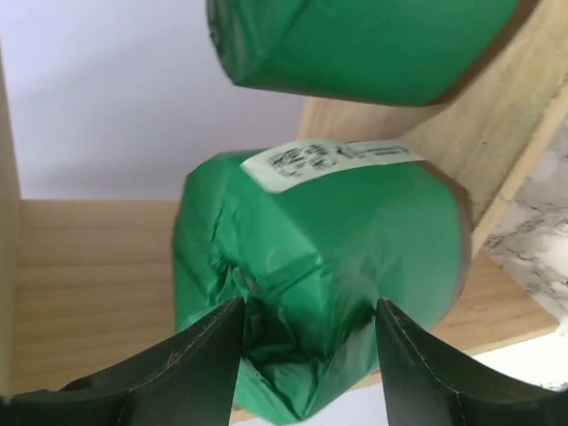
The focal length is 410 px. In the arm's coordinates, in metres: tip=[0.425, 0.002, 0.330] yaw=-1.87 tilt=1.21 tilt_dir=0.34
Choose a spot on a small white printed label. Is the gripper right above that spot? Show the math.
Small white printed label: pixel (300, 161)
Where the gripper would land: (309, 304)
Error right in the image ≈ -0.006 m
Error up in the image ≈ 0.053 m
Image right, in the arm's axes = (cos(yaw), sin(yaw)) = (cos(-1.87), sin(-1.87)) = (-0.295, -0.956)
Image up, in the arm's axes = (-sin(yaw), cos(yaw)) = (0.956, -0.295)
Move = error right · image right + error up · image up = -0.006 · (-0.295, -0.956) + 0.053 · (0.956, -0.295) = (0.052, -0.010) m
Target = tip + move = (0.425, 0.002) + (0.052, -0.010) = (0.477, -0.008) m
Distance to move = √(0.052² + (-0.010)²) = 0.053 m
Lined up (within 0.02 m)? 0.053 ≥ 0.02, so no
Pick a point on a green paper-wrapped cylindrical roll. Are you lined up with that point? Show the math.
Green paper-wrapped cylindrical roll: pixel (394, 52)
Where the gripper would land: (309, 304)
Error right in the image ≈ 0.009 m
Error up in the image ≈ 0.097 m
Image right, in the arm's axes = (cos(yaw), sin(yaw)) = (cos(-1.87), sin(-1.87)) = (-0.295, -0.956)
Image up, in the arm's axes = (-sin(yaw), cos(yaw)) = (0.956, -0.295)
Move = error right · image right + error up · image up = 0.009 · (-0.295, -0.956) + 0.097 · (0.956, -0.295) = (0.090, -0.037) m
Target = tip + move = (0.425, 0.002) + (0.090, -0.037) = (0.515, -0.035) m
Distance to move = √(0.090² + (-0.037)²) = 0.097 m
Lined up (within 0.02 m)? 0.097 ≥ 0.02, so no
